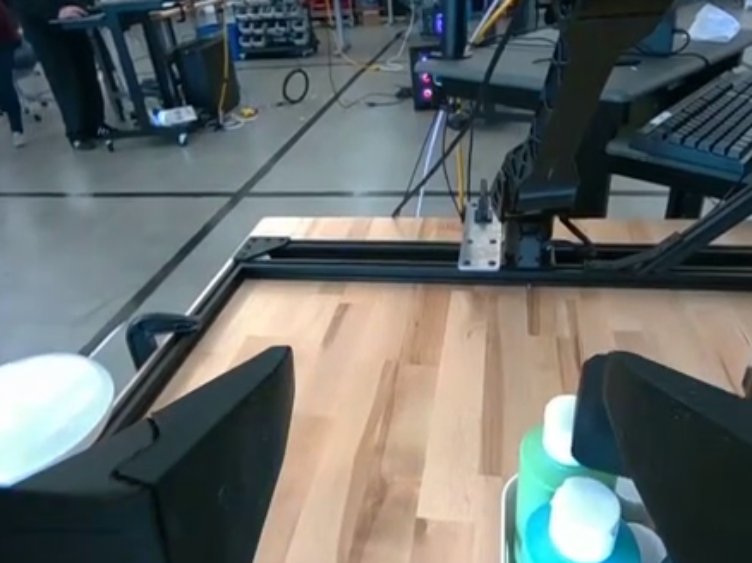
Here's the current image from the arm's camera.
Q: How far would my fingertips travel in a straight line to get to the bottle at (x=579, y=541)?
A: 15.7 cm.
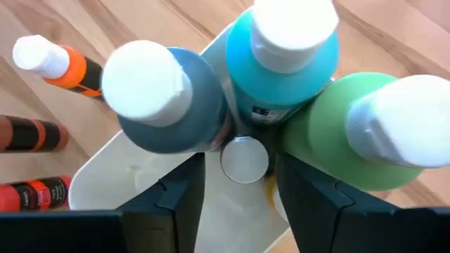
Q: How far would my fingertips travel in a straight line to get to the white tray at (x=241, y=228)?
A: 14.0 cm.
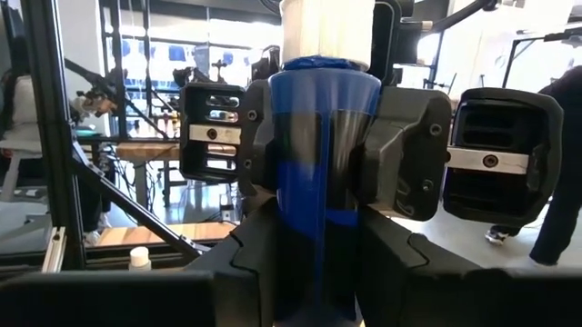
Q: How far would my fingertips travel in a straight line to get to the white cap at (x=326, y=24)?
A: 6.3 cm.
